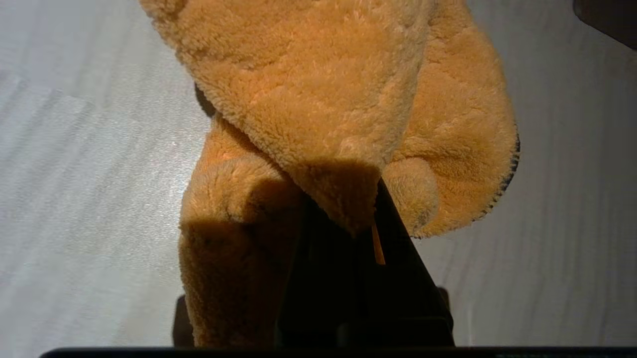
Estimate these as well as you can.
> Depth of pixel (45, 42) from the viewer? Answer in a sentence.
Relative to the camera, pixel (45, 42) sits at a depth of 12.7 cm.
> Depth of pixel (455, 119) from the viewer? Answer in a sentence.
Relative to the camera, pixel (455, 119) sits at a depth of 12.4 cm.
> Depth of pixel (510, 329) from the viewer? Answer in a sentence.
Relative to the camera, pixel (510, 329) sits at a depth of 16.0 cm.
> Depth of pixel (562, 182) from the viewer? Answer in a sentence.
Relative to the camera, pixel (562, 182) sits at a depth of 17.8 cm.
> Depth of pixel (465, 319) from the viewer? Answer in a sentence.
Relative to the camera, pixel (465, 319) sits at a depth of 15.5 cm.
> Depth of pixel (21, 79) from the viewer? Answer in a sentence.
Relative to the camera, pixel (21, 79) sits at a depth of 12.3 cm.
